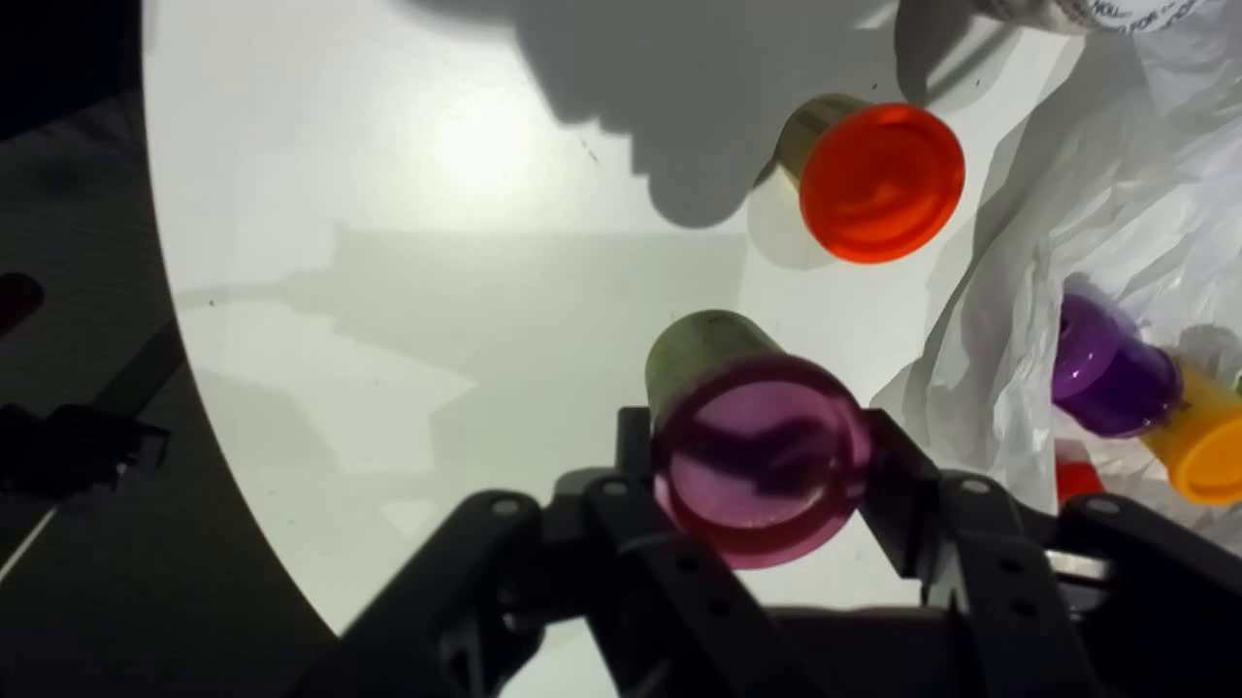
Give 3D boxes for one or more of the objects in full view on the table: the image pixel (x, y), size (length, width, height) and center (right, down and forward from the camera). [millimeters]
1. orange cup: [875, 183]; [49, 48, 55]; [80, -65, 247] mm

